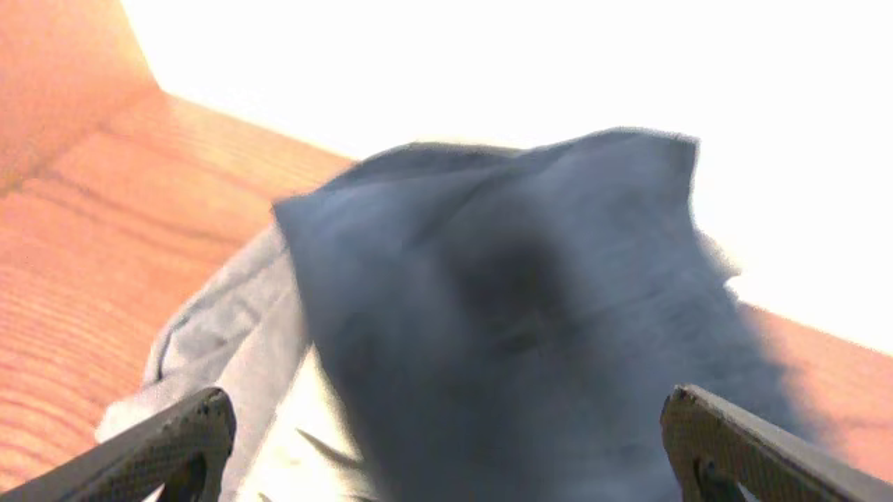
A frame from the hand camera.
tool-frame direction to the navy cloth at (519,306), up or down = down
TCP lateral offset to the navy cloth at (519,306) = 1.6 inches right
